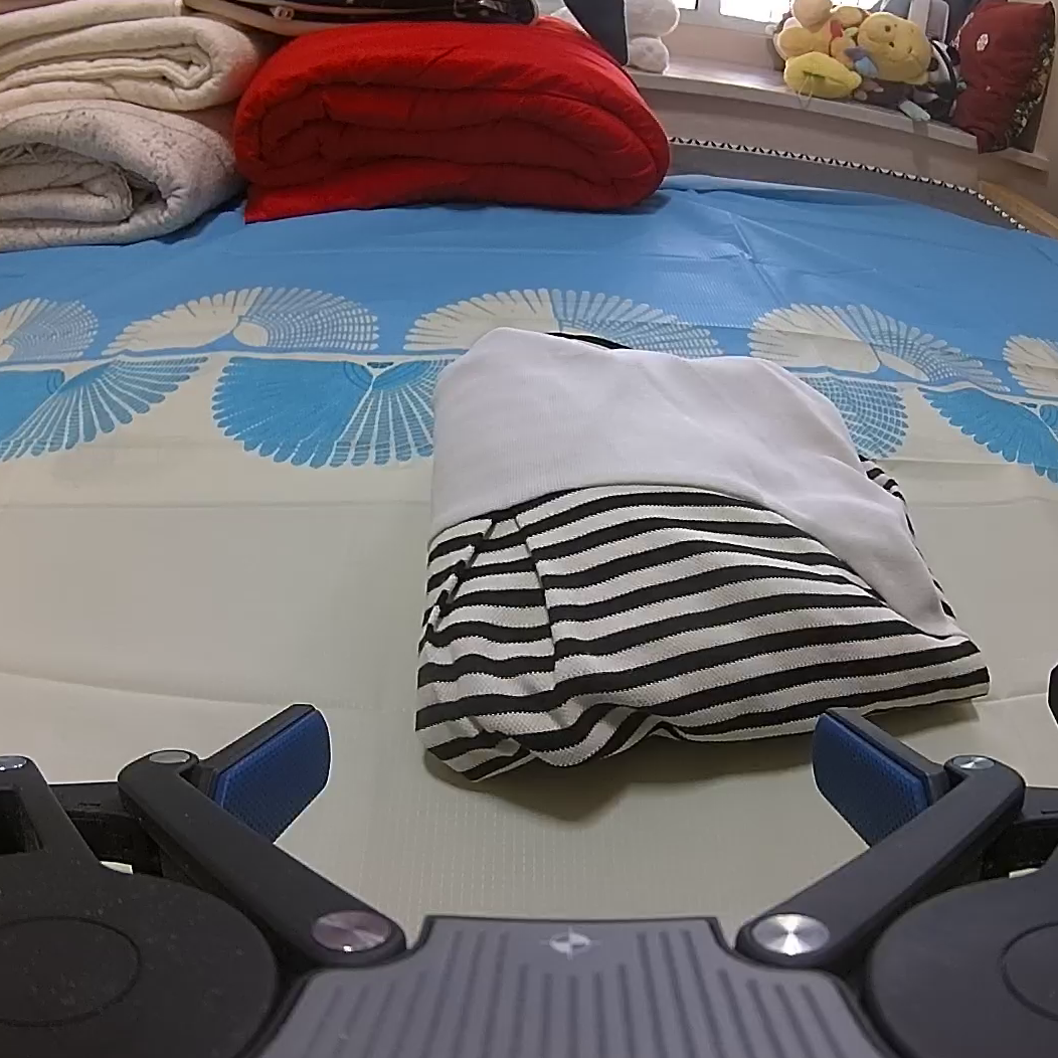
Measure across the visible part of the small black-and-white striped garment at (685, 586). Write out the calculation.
Physical size ≈ 11.3 cm
Endpoints: (672, 488), (707, 740)
Apparent size = sqrt((707 - 672)^2 + (740 - 488)^2) = 254 px
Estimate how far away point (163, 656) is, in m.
0.34
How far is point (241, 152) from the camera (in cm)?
80.9
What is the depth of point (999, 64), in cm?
117.3
